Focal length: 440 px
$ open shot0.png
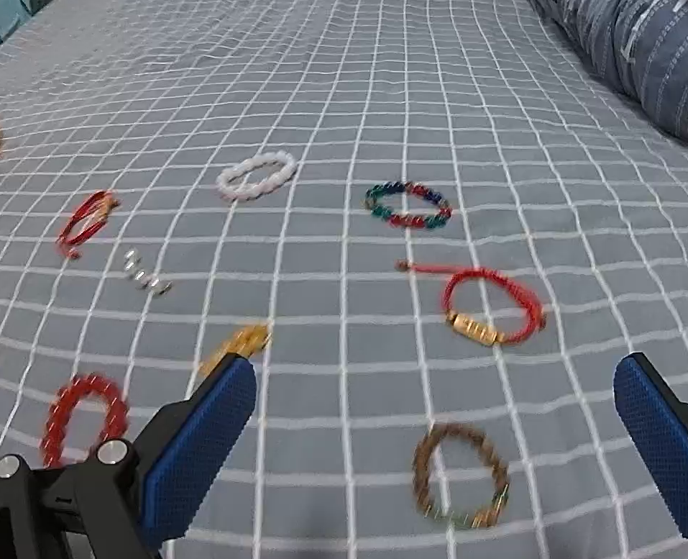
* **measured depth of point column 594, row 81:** 59.2 cm
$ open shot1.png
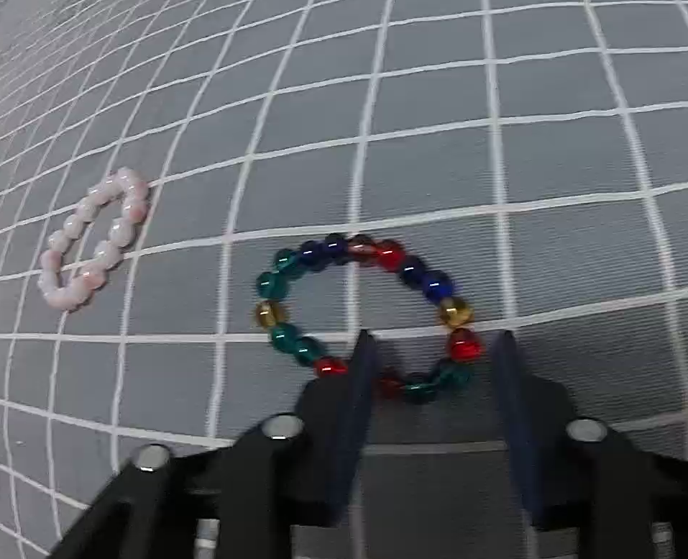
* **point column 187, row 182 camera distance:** 18.6 cm
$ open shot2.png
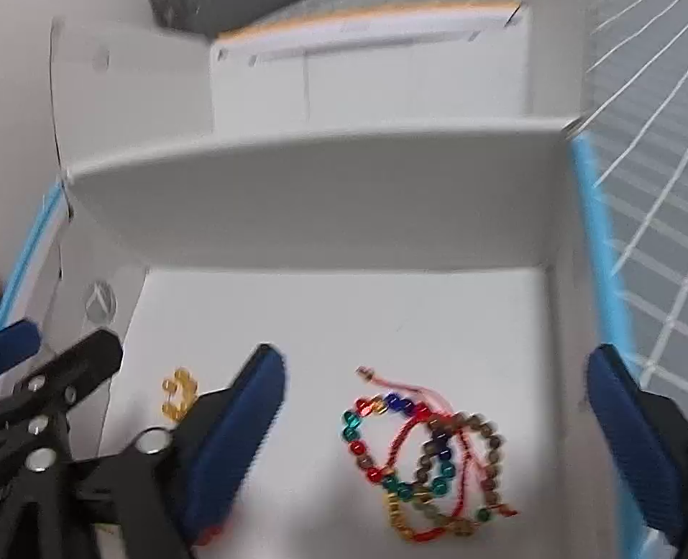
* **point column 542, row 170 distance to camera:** 19.5 cm
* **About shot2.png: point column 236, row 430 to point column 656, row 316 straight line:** 25.9 cm
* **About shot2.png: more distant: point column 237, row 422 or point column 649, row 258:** Point column 649, row 258
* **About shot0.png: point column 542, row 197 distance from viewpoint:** 36.3 cm
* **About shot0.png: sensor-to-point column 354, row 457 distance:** 23.2 cm
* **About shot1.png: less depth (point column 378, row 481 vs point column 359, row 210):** Point column 378, row 481
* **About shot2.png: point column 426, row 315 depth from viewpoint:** 27.4 cm
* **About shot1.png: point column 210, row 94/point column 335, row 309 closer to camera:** Point column 335, row 309
